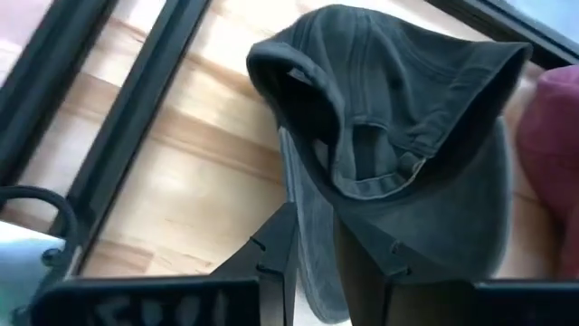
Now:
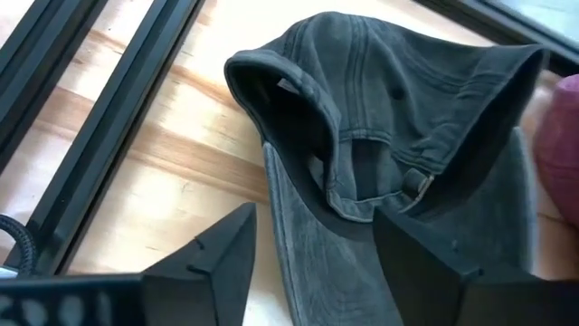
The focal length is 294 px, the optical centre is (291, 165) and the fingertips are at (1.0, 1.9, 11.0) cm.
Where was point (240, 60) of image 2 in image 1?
[260, 53]
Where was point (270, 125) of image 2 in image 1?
[285, 112]
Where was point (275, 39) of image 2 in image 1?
[285, 28]
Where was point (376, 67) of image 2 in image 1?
[377, 58]
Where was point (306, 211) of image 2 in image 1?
[314, 189]
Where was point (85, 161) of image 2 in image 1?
[112, 142]
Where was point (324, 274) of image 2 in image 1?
[327, 243]
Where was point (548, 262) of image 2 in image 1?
[523, 237]
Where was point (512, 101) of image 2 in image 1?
[497, 93]
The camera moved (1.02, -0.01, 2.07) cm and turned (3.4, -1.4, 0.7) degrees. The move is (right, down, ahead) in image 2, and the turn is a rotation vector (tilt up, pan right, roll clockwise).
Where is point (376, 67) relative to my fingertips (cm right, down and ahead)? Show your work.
In image 1: (377, 58)
Lens distortion: small
Corrected for the turn = (377, 58) rotated by (-3.4, 1.4, -0.7) degrees = (382, 76)
Parallax in y = 76 - 67 = 9 px, too small to triangulate
Depth: about 21.5 cm
Right of the camera = (x - centre x) * depth / focal length = (376 - 291) * 21.5 / 294 = 6.2 cm
Down from the camera = (y - centre y) * depth / focal length = (67 - 165) * 21.5 / 294 = -7.2 cm
Offset = (right, down, depth) - fingertips = (6.2, -7.2, 21.5) - (1.0, 1.9, 11.0) = (5.2, -9.1, 10.5) cm
If I closed now, would that point be between the fingertips? no
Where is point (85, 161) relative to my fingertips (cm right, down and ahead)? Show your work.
In image 1: (112, 142)
Lens distortion: small
Corrected for the turn = (112, 142) rotated by (-3.4, 1.4, -0.7) degrees = (122, 162)
Parallax in x = 122 - 85 = 37 px
Pixels from centre = 122 - 291 = -169 px
Depth = (focal length * move right - pixels from centre * move ahead) / parallax = (294 * 1.02 - (-169) * 2.07) / 37 = (299.88 - (-349.83)) / 37 = 649.71 / 37 = 17.6 cm
Right of the camera: about -12.5 cm
Down from the camera: about -0.2 cm
Offset = (right, down, depth) - fingertips = (-12.5, -0.2, 17.6) - (1.0, 1.9, 11.0) = (-13.5, -2.1, 6.6) cm
If I closed now, would that point be between the fingertips? no
